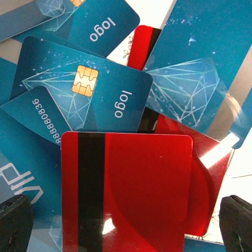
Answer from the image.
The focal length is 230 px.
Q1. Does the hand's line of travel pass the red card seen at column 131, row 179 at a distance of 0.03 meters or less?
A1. yes

